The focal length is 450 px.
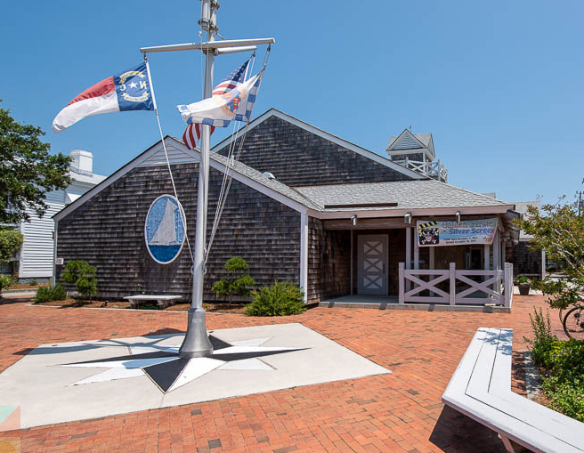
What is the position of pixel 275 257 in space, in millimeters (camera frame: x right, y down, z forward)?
(-498, 938, 13635)

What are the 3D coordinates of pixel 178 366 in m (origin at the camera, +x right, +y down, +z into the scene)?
(-1.62, 1.99, 6.48)

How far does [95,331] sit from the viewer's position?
9817 millimetres

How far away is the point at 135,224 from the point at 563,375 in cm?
1311

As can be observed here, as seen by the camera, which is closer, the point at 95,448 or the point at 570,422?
the point at 570,422

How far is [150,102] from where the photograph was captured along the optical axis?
277 inches

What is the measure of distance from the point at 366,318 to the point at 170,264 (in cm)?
673

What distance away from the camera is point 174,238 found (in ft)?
47.6

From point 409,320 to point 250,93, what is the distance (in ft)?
21.9

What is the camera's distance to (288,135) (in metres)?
19.3

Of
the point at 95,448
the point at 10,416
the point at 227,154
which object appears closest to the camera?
the point at 95,448

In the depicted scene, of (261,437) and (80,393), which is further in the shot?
(80,393)

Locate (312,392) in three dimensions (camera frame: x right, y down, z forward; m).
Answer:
(0.24, 1.95, 5.34)

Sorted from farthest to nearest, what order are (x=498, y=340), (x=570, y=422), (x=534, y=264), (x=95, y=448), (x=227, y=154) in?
(x=534, y=264), (x=227, y=154), (x=498, y=340), (x=95, y=448), (x=570, y=422)

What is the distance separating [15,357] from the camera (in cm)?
732

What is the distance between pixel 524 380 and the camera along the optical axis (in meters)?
5.69

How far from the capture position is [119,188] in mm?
15539

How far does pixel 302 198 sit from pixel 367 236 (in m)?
2.95

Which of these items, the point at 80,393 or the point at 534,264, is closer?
the point at 80,393

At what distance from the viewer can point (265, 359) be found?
6942 mm

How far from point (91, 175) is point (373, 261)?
29278 mm

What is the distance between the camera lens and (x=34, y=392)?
5.42 meters

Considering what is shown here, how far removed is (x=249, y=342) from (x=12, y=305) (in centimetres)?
1127
